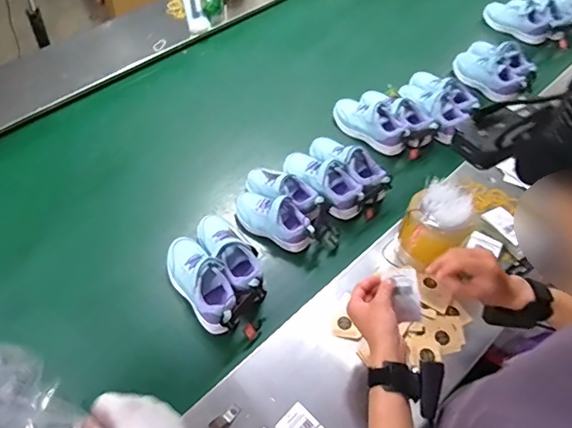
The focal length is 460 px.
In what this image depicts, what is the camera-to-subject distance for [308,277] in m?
0.868

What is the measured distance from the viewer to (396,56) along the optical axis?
132.6cm

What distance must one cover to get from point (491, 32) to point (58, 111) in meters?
1.219

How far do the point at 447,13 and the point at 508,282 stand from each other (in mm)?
1018

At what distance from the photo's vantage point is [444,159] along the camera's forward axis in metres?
1.038

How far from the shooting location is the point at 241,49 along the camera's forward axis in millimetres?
1300

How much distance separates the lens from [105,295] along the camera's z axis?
0.855 meters

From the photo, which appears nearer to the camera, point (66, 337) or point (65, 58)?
point (66, 337)

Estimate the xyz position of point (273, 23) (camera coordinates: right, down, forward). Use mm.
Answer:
(-39, -572, 1353)

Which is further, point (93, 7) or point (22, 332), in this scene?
point (93, 7)

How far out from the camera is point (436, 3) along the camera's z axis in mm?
1459

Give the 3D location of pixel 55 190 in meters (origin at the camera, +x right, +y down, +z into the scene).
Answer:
(-0.502, -0.051, 0.940)

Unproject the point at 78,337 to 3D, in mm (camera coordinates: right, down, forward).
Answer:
(-373, 223, 794)

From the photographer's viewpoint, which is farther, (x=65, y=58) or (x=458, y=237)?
(x=65, y=58)

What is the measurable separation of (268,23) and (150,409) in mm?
1181

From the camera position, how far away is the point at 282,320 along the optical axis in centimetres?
80.0

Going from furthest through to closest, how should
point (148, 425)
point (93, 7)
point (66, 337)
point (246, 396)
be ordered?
1. point (93, 7)
2. point (66, 337)
3. point (246, 396)
4. point (148, 425)

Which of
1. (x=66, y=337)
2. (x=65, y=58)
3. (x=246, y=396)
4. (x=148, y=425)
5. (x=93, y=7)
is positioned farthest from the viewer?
(x=93, y=7)

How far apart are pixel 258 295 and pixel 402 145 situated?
499 mm

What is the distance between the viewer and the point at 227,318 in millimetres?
743

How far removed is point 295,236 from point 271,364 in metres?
0.240

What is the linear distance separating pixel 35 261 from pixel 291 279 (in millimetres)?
499

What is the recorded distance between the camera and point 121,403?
0.464 metres
